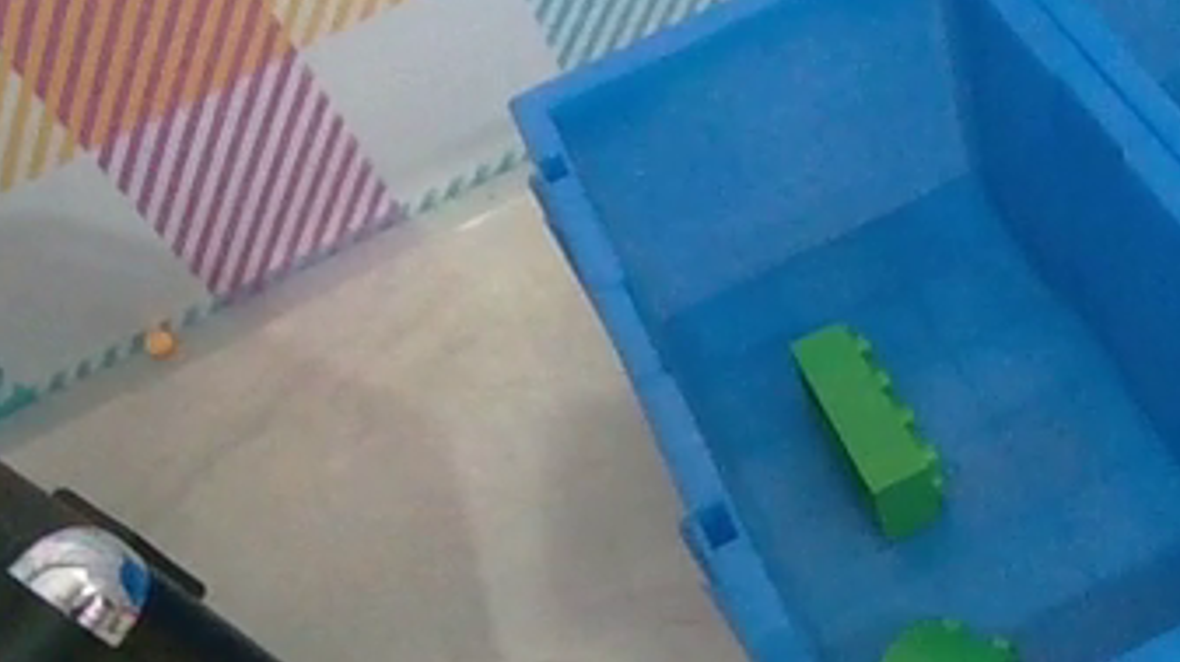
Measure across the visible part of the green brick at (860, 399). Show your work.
Actual size ≈ 6.9 cm
Edges: (824, 330), (925, 522)
Size in the image = √((925 − 824)² + (522 − 330)²) = 217 px
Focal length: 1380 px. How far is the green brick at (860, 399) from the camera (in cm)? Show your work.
Depth = focal length × actual size / size in the image = 1380 × 6.9 / 217 = 43.9 cm
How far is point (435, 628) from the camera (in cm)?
45.5
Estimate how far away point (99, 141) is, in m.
0.51
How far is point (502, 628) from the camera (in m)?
0.45
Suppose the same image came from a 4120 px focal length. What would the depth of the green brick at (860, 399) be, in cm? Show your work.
Depth = focal length × actual size / size in the image = 4120 × 6.9 / 217 = 131.0 cm
